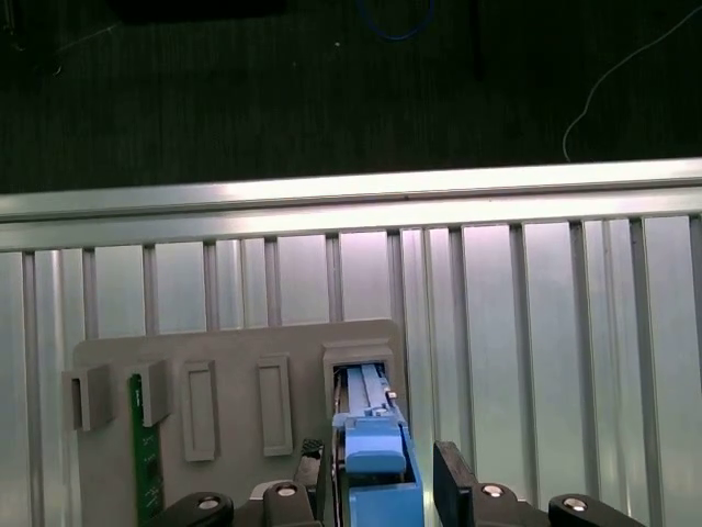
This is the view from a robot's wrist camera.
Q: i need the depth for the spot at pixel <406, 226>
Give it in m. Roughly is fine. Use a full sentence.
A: In this image, the depth of the spot at pixel <406, 226> is roughly 0.28 m.
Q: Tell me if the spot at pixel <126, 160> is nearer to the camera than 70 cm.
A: No
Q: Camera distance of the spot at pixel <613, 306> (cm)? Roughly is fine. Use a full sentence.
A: The estimated depth of the spot at pixel <613, 306> from the camera is 28 cm.
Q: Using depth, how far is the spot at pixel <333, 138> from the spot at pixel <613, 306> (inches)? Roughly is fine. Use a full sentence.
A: The 3D distance between the spot at pixel <333, 138> and the spot at pixel <613, 306> comes to 34 in.
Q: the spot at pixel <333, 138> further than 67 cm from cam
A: Yes
